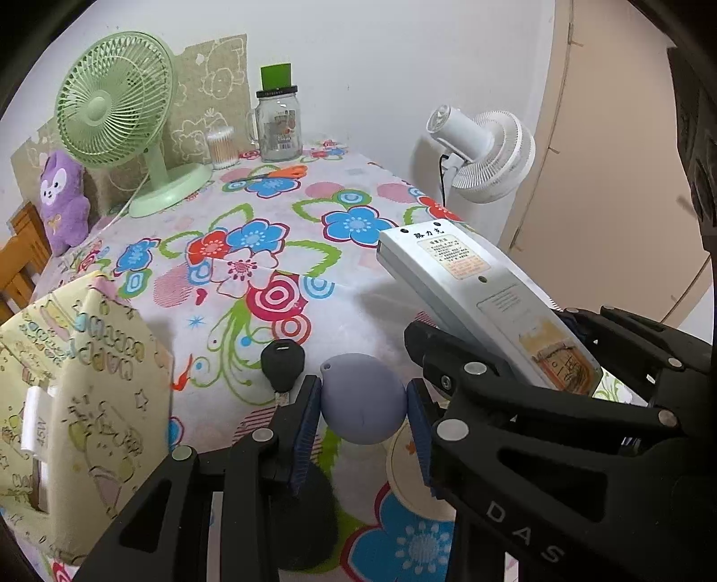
**How far away from the viewer does point (268,445) sit in cm?**
7.2 cm

**How far away from the viewer does point (175,418) sit in cm?**
14.9 cm

**How far away from the viewer does point (154,248) sit in cm?**
26.8 cm

**How far away from the viewer does point (425,130) sit in cm?**
65.7 cm

